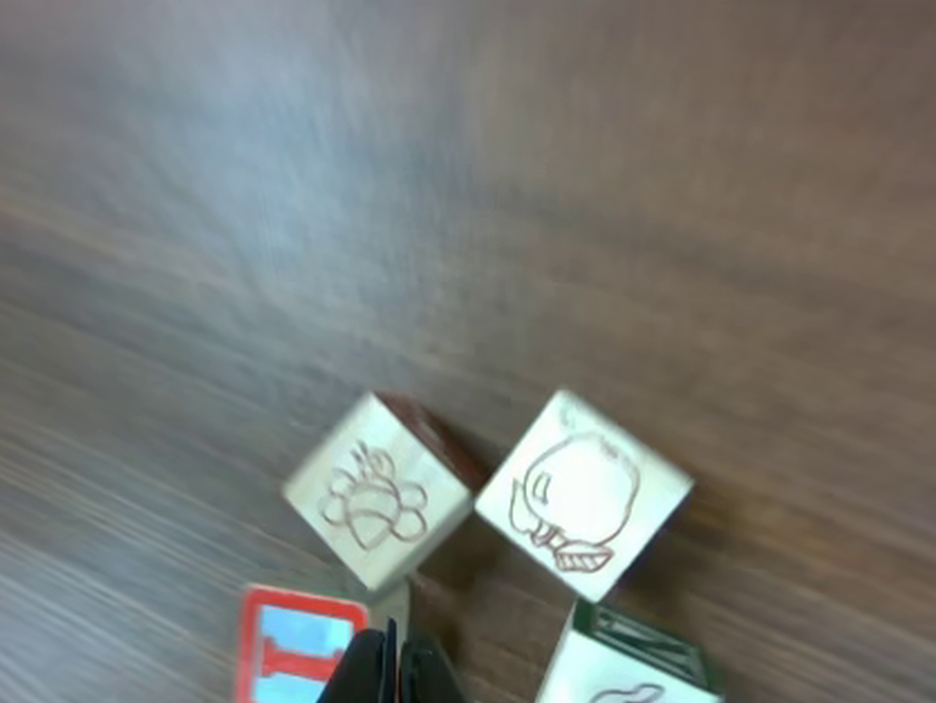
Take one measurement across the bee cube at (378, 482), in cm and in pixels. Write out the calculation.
Actual size ≈ 3.2 cm
Edge pixels: (331, 435), (439, 543)
Size in the image = sqrt((439 - 331)^2 + (543 - 435)^2) = 153 px
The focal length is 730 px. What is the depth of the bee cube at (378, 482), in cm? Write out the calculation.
Distance from the camera = focal length * actual size / size in the image = 730 * 3.2 / 153 = 15.3 cm
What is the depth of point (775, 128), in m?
0.157
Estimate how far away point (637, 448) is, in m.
0.135
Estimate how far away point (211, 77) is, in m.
0.202
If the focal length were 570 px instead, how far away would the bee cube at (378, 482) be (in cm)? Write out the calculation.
Distance from the camera = focal length * actual size / size in the image = 570 * 3.2 / 153 = 11.9 cm
